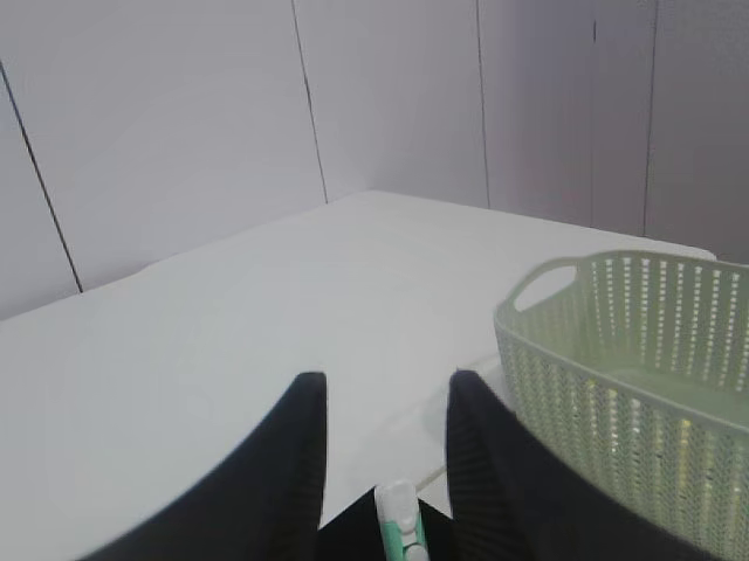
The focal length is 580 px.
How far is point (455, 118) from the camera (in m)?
1.111
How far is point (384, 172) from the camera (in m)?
1.041
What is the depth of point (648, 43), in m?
1.327
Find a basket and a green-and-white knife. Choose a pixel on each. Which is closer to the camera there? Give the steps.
Basket: at (632, 374), depth ≈ 42.9 cm
Green-and-white knife: at (397, 519), depth ≈ 20.3 cm
Comparison: 20.3 < 42.9
Closer to the camera: green-and-white knife
